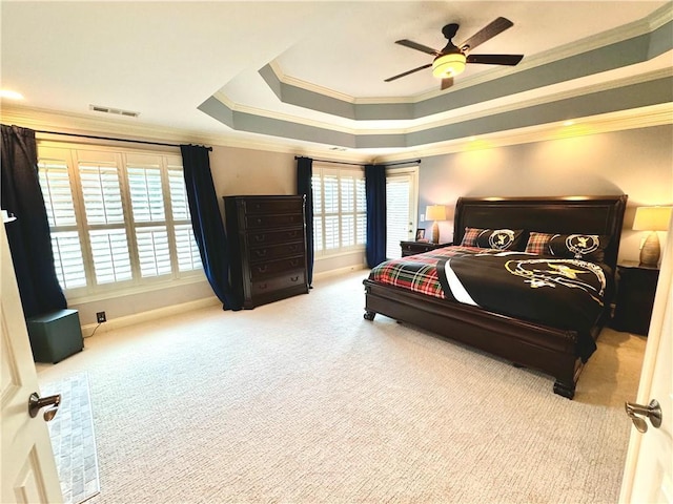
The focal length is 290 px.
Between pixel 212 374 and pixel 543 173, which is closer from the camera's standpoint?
pixel 212 374

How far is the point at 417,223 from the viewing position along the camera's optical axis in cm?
554

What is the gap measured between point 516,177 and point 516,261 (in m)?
1.78

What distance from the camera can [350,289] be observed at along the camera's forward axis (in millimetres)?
4855

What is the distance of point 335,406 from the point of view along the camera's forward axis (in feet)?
6.88

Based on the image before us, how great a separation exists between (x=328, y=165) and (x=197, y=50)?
3.62 meters

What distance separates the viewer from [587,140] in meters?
3.62

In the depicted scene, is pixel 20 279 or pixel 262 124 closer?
pixel 20 279

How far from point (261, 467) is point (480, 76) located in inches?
165

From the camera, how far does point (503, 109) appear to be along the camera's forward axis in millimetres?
3787

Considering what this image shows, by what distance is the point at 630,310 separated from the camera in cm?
312

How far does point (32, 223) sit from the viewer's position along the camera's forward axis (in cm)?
276

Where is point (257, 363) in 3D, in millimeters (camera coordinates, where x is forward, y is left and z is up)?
(2670, 725, -1023)

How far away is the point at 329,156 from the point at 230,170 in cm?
187

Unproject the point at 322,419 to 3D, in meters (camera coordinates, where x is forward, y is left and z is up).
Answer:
(1.98, 0.10, -1.14)

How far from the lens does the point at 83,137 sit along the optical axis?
3051mm

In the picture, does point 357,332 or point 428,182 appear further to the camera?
point 428,182

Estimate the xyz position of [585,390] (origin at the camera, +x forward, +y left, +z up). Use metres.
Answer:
(2.23, -1.90, -1.06)

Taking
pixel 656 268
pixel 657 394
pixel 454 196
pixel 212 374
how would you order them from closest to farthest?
pixel 657 394 → pixel 212 374 → pixel 656 268 → pixel 454 196

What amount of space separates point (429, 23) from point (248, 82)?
1.70 m

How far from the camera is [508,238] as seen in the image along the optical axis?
399 centimetres

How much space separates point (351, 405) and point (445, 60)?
2671mm

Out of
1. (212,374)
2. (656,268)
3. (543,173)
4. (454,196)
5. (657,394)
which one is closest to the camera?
(657,394)
